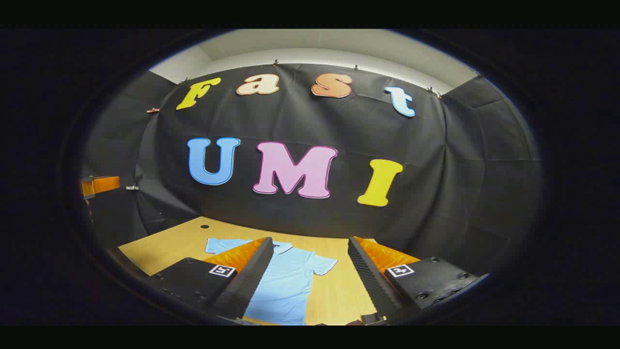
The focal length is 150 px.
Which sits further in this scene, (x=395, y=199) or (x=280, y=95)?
(x=395, y=199)

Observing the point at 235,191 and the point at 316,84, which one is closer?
the point at 316,84

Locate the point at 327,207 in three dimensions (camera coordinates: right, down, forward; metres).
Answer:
(0.085, 0.121, 0.736)

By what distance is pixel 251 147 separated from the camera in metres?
0.616

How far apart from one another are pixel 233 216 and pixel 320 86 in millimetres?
911

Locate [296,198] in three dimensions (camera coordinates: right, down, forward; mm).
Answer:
(-67, 71, 711)

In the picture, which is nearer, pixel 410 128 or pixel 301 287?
pixel 301 287

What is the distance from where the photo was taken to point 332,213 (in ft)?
2.462

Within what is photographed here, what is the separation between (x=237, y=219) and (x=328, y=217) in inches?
20.48

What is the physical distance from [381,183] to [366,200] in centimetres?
12.5

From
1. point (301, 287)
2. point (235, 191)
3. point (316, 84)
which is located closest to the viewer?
point (301, 287)

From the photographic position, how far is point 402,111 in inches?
21.53

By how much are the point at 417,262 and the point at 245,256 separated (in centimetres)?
13.0

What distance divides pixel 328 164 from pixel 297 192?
0.206 metres

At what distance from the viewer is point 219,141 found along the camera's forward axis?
1.949 feet

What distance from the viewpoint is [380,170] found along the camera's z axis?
65.9cm

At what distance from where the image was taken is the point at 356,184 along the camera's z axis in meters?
0.695

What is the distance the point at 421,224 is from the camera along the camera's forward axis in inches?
27.87

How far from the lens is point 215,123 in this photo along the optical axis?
570 mm

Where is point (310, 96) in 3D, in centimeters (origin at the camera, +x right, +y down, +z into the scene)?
(-0.1, -47.5, 56.1)

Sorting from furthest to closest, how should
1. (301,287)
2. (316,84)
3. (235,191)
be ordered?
(235,191)
(316,84)
(301,287)

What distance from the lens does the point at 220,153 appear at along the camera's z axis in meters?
0.626

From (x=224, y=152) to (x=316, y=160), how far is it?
46.0 cm
